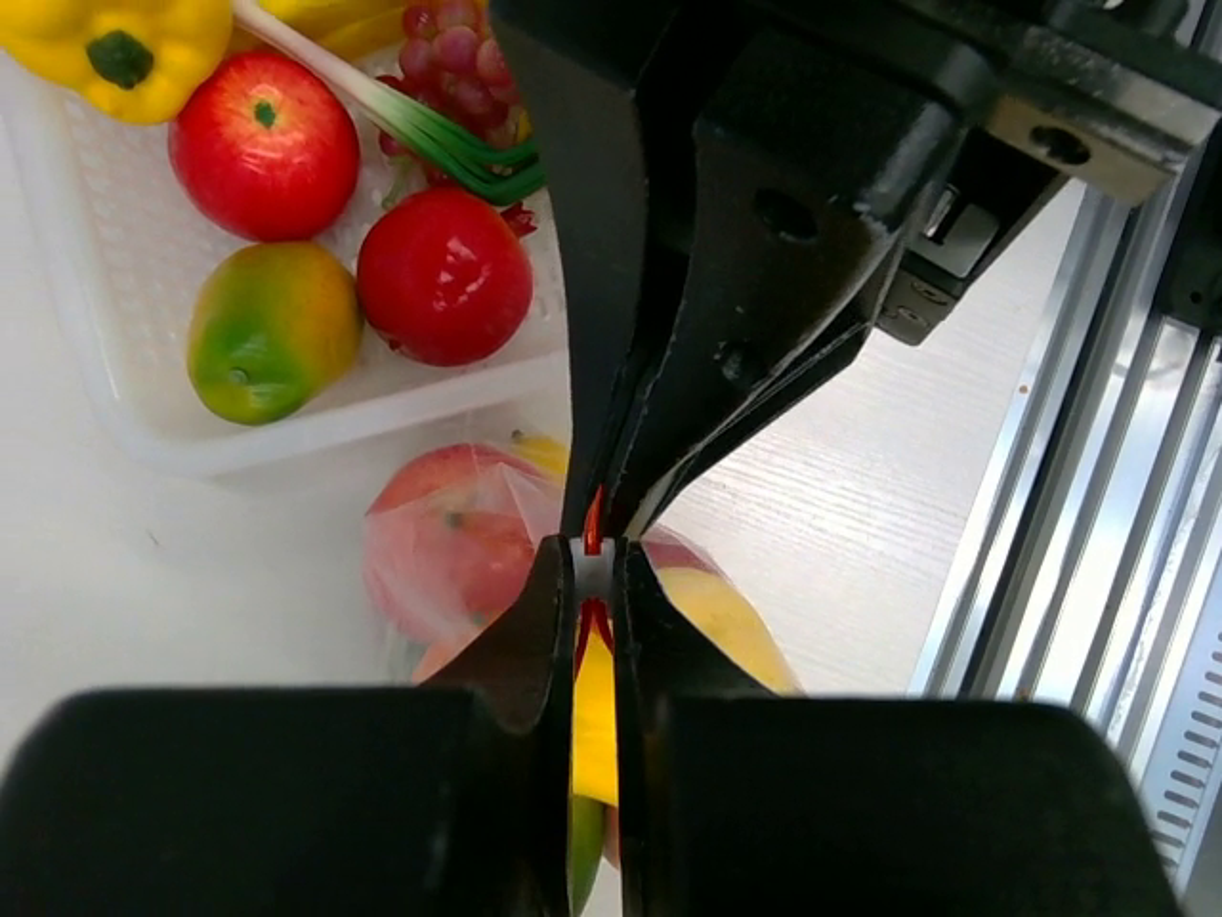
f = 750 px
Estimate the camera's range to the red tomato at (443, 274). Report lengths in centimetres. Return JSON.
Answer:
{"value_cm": 31.2}
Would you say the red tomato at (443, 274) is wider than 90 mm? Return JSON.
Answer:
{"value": false}
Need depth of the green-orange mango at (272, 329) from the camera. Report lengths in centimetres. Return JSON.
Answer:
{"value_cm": 28.0}
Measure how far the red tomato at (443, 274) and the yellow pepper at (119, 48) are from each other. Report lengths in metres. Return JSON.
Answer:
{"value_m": 0.137}
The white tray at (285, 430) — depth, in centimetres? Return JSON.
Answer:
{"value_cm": 27.8}
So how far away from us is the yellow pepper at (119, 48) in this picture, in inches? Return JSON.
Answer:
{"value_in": 10.5}
